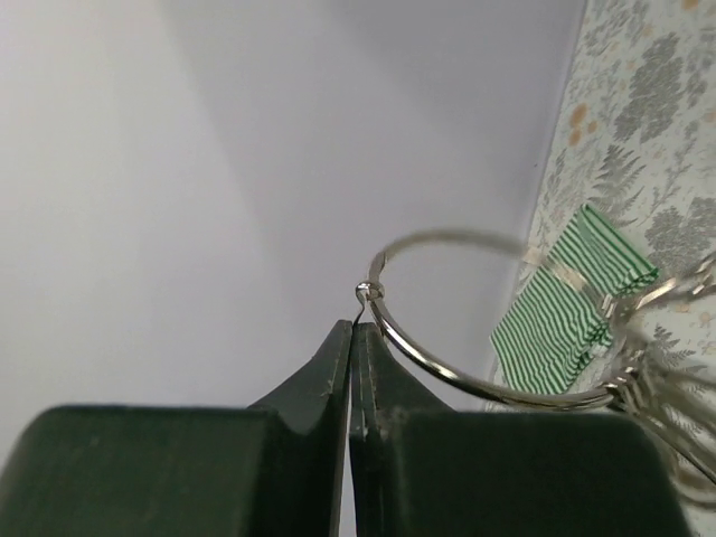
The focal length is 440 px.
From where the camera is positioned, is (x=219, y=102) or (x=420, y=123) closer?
(x=219, y=102)

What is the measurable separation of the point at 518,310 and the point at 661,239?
0.255m

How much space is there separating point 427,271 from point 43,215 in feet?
1.999

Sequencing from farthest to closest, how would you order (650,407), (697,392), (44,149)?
(44,149), (650,407), (697,392)

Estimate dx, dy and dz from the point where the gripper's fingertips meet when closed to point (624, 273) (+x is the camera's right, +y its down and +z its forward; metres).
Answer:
(0.316, -0.020, 0.361)

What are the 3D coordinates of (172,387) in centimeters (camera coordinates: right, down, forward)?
(-29.9, 18.0, 68.7)

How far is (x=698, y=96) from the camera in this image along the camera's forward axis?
500mm

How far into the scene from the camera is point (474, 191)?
0.778 meters

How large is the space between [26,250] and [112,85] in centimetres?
27.7

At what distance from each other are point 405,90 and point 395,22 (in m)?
0.114

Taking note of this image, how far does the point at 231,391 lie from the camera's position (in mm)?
705

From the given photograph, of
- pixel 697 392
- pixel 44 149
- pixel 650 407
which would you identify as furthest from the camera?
pixel 44 149

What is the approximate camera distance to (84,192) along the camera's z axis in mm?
648

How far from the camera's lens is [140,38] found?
0.653 metres

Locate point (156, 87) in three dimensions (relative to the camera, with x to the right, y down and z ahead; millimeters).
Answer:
(-314, -287, 661)

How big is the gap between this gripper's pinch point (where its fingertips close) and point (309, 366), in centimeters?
5.1

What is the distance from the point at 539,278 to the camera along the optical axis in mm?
685

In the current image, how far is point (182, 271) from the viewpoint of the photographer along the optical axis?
0.682 m

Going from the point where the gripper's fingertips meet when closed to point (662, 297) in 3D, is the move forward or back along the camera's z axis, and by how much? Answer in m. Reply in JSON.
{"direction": "forward", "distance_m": 0.330}

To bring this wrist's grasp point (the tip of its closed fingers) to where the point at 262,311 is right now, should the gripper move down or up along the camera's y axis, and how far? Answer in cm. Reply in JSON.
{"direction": "down", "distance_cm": 4.2}

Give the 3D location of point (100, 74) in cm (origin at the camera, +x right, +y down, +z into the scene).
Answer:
(-39.1, -30.0, 64.4)

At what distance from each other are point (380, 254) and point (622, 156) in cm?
37.9

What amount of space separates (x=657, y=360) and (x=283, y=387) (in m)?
0.511

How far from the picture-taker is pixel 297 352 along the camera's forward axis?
72.4 cm

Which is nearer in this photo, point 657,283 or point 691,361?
point 691,361

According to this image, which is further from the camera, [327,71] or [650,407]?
[327,71]

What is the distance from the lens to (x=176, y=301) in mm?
682
